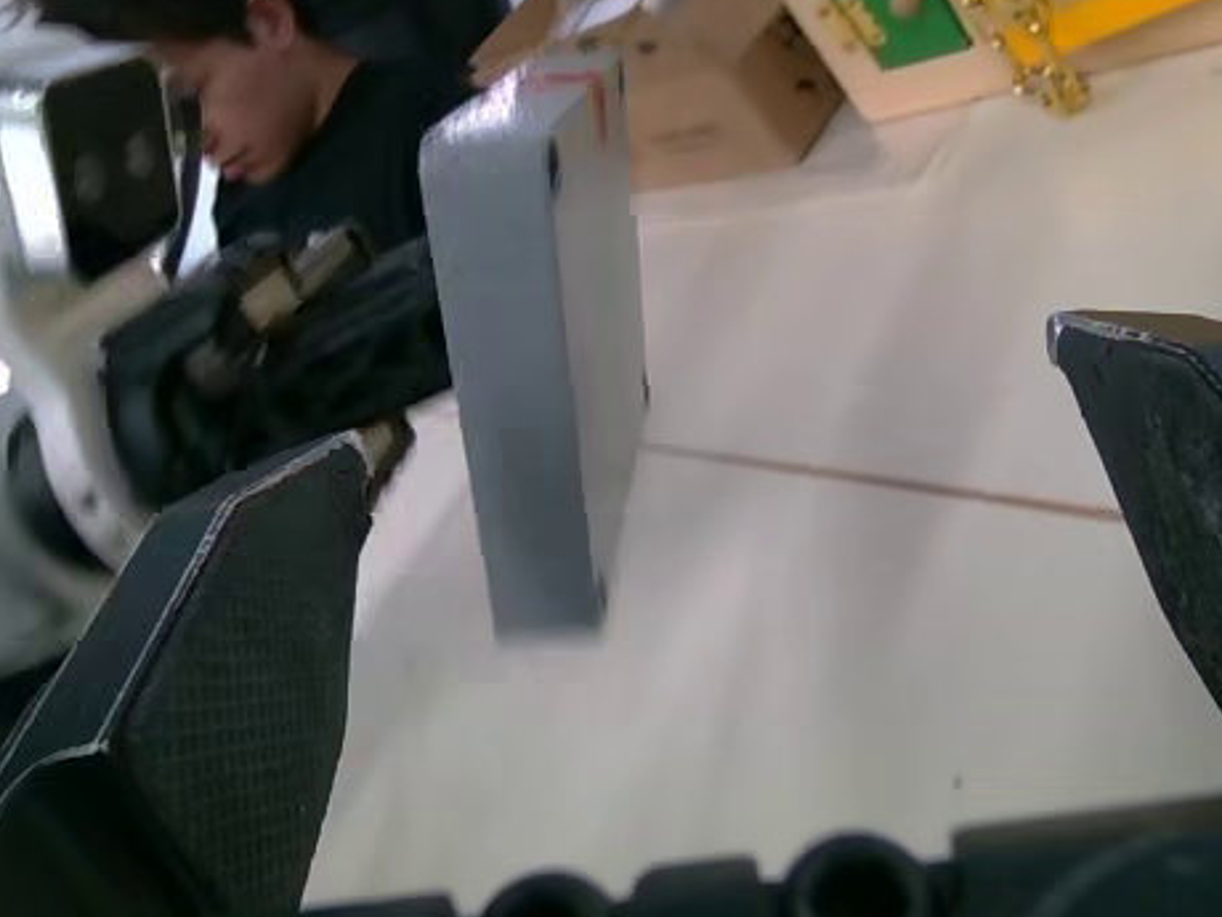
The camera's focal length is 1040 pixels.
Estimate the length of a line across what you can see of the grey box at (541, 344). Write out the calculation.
Physical size ≈ 7.4 cm
Edges: (516, 72), (567, 628)
Apparent size = √((567 − 516)² + (628 − 72)²) = 558 px
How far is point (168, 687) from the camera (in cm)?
6.5
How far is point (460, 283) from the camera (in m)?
0.12
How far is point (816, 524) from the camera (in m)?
0.31
